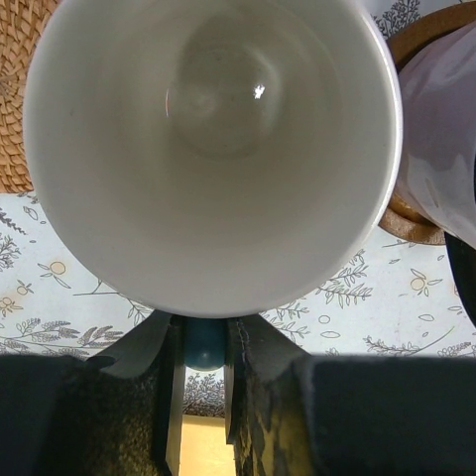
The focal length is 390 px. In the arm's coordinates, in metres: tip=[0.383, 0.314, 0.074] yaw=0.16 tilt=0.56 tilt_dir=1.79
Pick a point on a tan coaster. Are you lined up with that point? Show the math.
Tan coaster: pixel (401, 220)
Spot straight below the gripper: (206, 290)
Error right in the image ≈ 0.094 m
Error up in the image ≈ 0.013 m
Image right, in the arm's axes = (cos(yaw), sin(yaw)) = (cos(0.16), sin(0.16)) = (0.987, 0.159)
Image up, in the arm's axes = (-sin(yaw), cos(yaw)) = (-0.159, 0.987)
Move = error right × image right + error up × image up = 0.094 × (0.987, 0.159) + 0.013 × (-0.159, 0.987) = (0.091, 0.028) m
Goal = tip + move = (0.383, 0.314) + (0.091, 0.028) = (0.474, 0.342) m
Distance to move = √(0.091² + 0.028²) = 0.095 m
Lined up (within 0.02 m)? 0.095 ≥ 0.02, so no
